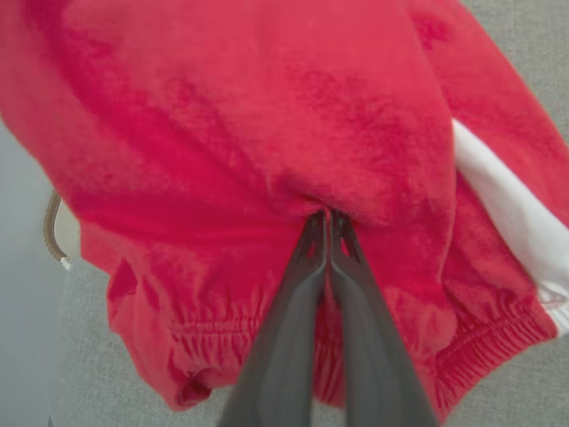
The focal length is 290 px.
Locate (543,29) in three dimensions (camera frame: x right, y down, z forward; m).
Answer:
(0.150, -0.107, 0.143)

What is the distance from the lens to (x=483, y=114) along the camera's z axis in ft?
0.306

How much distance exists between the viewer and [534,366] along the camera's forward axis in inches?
4.62

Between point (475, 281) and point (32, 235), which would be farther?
point (32, 235)

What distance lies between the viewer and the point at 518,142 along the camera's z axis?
3.56 inches

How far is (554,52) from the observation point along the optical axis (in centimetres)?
13.8

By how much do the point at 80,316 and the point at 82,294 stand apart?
0.014 m

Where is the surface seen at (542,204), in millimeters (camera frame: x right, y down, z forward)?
(84, -3, 83)

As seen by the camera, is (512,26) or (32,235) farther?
(32,235)

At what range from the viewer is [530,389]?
0.117 m

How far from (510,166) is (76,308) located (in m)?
0.250

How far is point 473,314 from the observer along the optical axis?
10.8 centimetres

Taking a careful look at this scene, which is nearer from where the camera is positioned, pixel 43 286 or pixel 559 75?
pixel 559 75

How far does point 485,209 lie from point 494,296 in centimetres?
3.8

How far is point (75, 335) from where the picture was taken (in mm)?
197

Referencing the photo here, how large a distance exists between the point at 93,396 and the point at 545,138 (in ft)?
0.874

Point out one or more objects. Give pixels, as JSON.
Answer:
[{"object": "red garment", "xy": [272, 130]}]

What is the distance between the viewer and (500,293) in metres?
0.103
